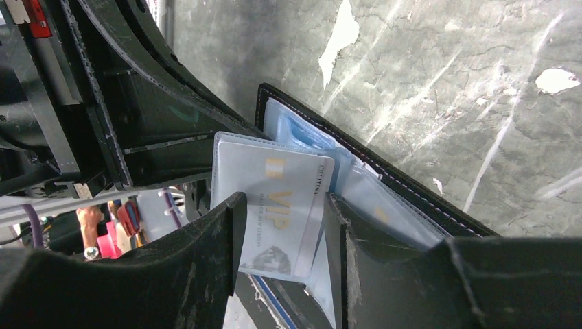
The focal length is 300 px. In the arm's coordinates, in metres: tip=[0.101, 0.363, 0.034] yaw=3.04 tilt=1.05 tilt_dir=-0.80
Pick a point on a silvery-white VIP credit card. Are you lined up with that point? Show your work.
Silvery-white VIP credit card: at (274, 184)
Going straight down, the gripper lands at: (291, 198)
Gap right in the picture ~ -0.006 m
Gap up in the picture ~ 0.007 m
Picture right, in the arm's axes = (cos(yaw), sin(yaw)) = (cos(3.04), sin(3.04)) = (-0.995, 0.101)
Picture up, in the arm's axes = (-sin(yaw), cos(yaw)) = (-0.101, -0.995)
Move = gap right * picture right + gap up * picture up = -0.006 * (-0.995, 0.101) + 0.007 * (-0.101, -0.995) = (0.005, -0.008) m
Target = tip + move = (0.101, 0.363) + (0.005, -0.008) = (0.106, 0.355) m
Distance to move = sqrt(0.005**2 + (-0.008)**2) = 0.009 m
Lined up (within 0.02 m)? 0.009 < 0.02, so yes
